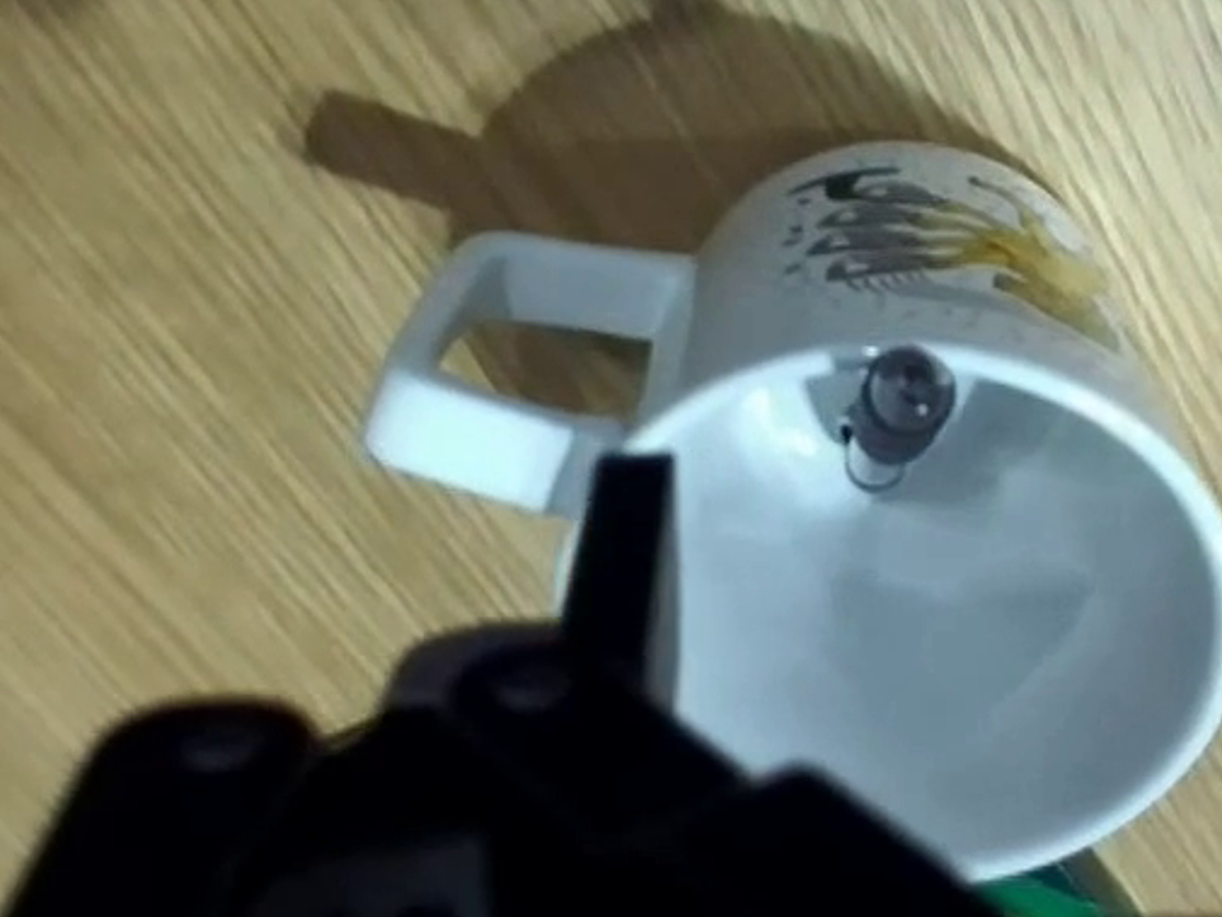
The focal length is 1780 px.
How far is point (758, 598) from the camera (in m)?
0.30
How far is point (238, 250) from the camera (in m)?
0.32
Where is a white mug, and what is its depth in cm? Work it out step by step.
Pixel: (957, 642)
Endpoints: (620, 247), (1205, 746)
Size in pixels = √((1205 − 620)² + (746 − 247)²) = 769 px
Physical size ≈ 12.1 cm
Distance from the camera = focal length × physical size ÷ size in pixels = 1780 × 12.1 ÷ 769 = 28.0 cm
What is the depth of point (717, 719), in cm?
26.8
